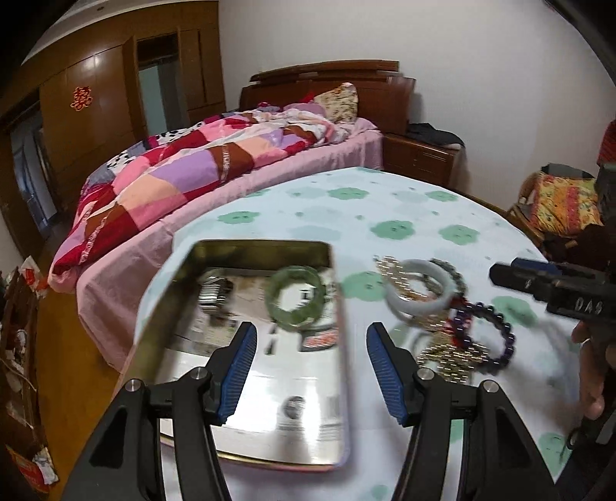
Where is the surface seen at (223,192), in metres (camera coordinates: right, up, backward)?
(-0.332, 0.282, -0.836)

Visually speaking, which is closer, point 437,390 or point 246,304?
point 437,390

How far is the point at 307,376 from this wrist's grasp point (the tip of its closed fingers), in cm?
6.8

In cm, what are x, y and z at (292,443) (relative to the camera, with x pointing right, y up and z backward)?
(-1.3, -12.3, -13.0)

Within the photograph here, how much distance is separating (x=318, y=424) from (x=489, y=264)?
0.955 feet

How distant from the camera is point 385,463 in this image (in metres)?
0.116

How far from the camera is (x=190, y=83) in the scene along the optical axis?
219.7 cm

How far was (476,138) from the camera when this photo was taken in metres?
1.277

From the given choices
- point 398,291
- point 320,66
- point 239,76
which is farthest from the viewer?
point 239,76

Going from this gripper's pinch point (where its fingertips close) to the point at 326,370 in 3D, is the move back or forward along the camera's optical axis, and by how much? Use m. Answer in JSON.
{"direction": "forward", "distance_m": 0.046}

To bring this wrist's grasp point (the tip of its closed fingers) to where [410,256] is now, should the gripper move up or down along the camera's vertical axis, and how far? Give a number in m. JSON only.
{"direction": "up", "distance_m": 0.047}

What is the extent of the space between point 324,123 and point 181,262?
1360mm

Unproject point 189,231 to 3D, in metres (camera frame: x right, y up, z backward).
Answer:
(-0.195, 0.055, -0.344)

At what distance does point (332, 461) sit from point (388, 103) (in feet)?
6.332

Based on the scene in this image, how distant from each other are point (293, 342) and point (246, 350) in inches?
4.03

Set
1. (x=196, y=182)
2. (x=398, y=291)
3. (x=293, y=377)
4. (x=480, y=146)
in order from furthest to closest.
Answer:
(x=480, y=146) > (x=196, y=182) > (x=398, y=291) > (x=293, y=377)

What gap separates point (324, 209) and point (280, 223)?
7.6 cm

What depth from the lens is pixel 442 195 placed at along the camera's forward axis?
394 millimetres

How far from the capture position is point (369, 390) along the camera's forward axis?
0.166 metres

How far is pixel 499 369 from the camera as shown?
15.4 centimetres

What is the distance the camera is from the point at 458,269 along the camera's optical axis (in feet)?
0.856

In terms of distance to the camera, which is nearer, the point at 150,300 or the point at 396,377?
the point at 396,377

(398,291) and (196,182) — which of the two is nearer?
(398,291)

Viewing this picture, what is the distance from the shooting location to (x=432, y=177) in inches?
54.40

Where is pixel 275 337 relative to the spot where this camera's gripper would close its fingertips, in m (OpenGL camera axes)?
(-0.031, -0.029, -0.073)

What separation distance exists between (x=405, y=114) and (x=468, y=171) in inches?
26.56

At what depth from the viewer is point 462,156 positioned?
4.724 ft
